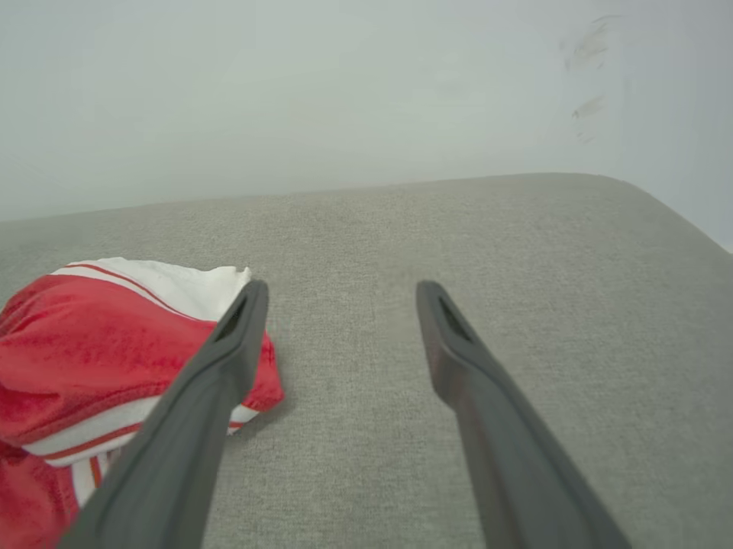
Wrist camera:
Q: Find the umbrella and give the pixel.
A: I can't spot any umbrella.
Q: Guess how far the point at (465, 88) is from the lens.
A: 55.9 centimeters
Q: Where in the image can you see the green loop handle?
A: I'd need a view that shows the green loop handle, and this one doesn't.
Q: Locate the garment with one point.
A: (79, 342)
